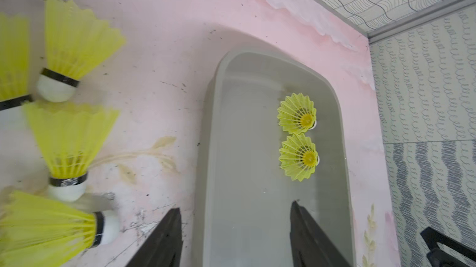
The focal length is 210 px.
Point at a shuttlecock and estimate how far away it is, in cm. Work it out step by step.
Location: (71, 128)
Edge pixels: (62, 200), (72, 103)
Size in pixels = sqrt((72 - 62)**2 + (200 - 103)**2) = 98 px
Physical size ~ 8.0 cm
Depth = focal length * physical size / size in pixels = 210 * 8.0 / 98 = 17.1 cm
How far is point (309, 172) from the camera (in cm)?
31.4
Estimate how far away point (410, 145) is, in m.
0.61
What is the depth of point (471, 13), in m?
0.54
